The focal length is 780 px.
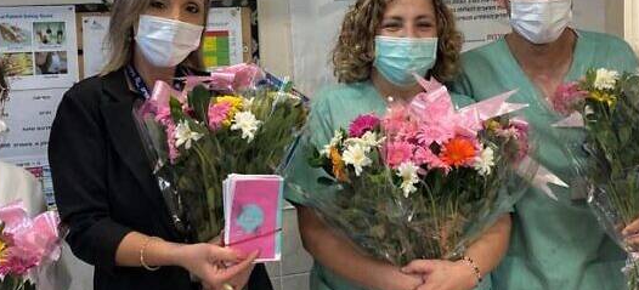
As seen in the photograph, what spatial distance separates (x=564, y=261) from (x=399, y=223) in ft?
1.78

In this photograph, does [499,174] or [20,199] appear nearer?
[499,174]

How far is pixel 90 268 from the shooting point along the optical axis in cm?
239

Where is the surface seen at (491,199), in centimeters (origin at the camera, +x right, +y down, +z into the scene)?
(32, 10, 144)

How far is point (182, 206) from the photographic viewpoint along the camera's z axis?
4.75 feet

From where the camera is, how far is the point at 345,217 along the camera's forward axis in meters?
1.45

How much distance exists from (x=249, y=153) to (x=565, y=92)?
70cm

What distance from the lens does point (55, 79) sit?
2.28 metres

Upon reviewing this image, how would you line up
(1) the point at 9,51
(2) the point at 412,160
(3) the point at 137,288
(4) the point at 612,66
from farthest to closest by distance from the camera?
(1) the point at 9,51 → (4) the point at 612,66 → (3) the point at 137,288 → (2) the point at 412,160

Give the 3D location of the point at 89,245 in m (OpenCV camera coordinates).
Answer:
(-0.44, 0.19, 1.50)

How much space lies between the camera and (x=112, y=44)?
1676mm

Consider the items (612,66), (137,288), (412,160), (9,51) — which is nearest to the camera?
(412,160)

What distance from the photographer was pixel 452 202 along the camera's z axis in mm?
1399

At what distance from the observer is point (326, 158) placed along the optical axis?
1.41m

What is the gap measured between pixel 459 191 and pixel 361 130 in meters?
0.21

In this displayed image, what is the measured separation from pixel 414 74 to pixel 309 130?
0.27 m

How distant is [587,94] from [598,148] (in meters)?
0.11

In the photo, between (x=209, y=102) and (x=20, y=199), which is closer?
(x=209, y=102)

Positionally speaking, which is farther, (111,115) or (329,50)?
(329,50)

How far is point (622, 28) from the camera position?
297 cm

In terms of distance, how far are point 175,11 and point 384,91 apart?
49cm

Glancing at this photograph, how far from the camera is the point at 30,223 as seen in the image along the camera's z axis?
136 centimetres

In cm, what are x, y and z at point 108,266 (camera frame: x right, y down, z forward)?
(-40, 23, 151)
